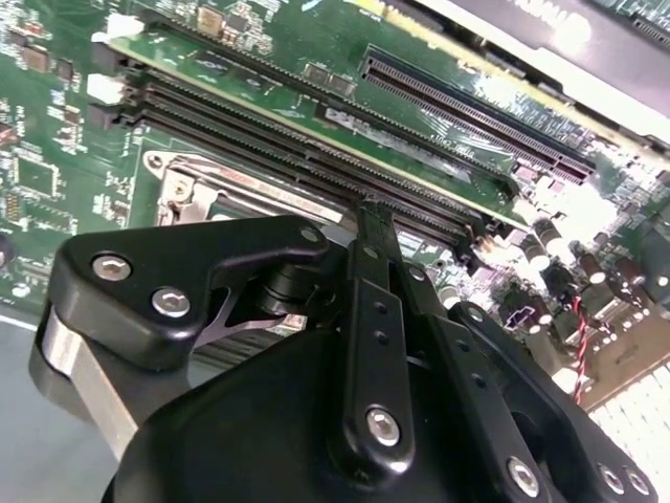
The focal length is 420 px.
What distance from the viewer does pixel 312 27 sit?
0.428 ft

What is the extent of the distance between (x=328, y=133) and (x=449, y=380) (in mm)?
75

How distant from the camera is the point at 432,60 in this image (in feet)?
0.440

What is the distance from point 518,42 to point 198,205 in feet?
0.424

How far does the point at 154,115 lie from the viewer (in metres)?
0.146

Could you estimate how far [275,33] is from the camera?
132 millimetres

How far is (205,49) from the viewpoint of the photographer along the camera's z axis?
127 mm

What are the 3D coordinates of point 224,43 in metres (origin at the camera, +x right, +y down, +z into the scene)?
(-0.036, -0.067, 0.134)

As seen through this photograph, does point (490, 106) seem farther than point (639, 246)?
No

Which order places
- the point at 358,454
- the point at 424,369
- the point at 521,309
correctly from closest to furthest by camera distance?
1. the point at 358,454
2. the point at 424,369
3. the point at 521,309

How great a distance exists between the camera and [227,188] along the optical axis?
163mm

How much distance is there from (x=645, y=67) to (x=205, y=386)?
0.297 feet

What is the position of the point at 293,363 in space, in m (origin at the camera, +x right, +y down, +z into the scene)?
(-0.008, 0.022, 0.078)

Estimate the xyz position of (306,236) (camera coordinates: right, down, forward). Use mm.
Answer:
(-8, -3, 117)

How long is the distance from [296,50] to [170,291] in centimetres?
9.5

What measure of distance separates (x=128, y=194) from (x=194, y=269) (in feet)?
0.353

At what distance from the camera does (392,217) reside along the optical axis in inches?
6.07

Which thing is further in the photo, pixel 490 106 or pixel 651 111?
pixel 490 106

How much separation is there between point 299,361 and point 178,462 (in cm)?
3.0

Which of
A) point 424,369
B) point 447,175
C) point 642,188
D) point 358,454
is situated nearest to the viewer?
point 358,454

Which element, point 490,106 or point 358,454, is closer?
point 358,454

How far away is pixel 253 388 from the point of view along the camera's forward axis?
0.069m

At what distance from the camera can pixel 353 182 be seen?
0.158 metres
